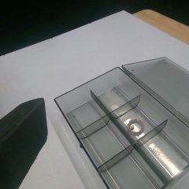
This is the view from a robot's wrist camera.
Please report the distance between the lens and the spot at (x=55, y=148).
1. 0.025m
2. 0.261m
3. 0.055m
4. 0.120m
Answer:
2
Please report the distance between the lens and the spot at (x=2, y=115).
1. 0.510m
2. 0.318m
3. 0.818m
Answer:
2
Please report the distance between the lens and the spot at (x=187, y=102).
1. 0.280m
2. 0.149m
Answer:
1
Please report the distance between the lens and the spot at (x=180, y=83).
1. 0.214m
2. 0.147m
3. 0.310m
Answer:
3
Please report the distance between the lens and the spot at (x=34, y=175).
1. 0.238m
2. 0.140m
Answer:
1
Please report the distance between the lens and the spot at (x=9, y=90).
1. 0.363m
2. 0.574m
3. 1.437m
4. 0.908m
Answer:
1
